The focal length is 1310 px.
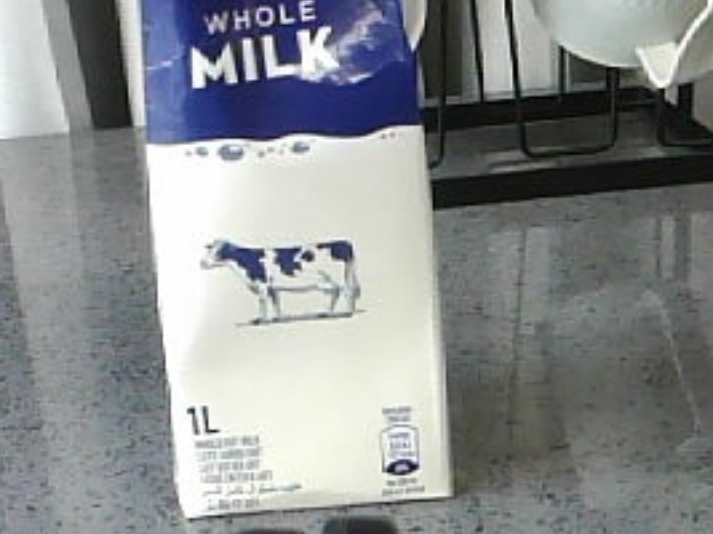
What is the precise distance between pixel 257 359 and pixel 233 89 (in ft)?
0.234

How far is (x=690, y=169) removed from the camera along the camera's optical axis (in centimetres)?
58.5

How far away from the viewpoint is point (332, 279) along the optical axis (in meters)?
0.325

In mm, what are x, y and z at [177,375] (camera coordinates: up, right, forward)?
(-28, -46, 335)

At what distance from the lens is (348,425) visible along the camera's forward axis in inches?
13.46

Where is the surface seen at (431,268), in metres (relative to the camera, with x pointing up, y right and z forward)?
(0.000, 0.019, 0.327)

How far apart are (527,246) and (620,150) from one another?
0.388ft

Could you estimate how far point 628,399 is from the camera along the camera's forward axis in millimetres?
401

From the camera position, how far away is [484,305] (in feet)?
1.563

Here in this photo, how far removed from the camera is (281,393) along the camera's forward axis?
0.337 meters

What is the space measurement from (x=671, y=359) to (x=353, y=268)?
0.148 metres

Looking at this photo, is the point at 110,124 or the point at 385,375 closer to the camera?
the point at 385,375

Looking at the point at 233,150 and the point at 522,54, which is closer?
the point at 233,150

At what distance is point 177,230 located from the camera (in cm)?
31.6

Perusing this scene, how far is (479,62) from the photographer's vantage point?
684 mm

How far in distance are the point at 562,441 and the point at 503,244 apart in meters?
0.162

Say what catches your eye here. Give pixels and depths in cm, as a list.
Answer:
- carton (289, 129): 30.7 cm

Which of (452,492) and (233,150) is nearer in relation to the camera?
(233,150)
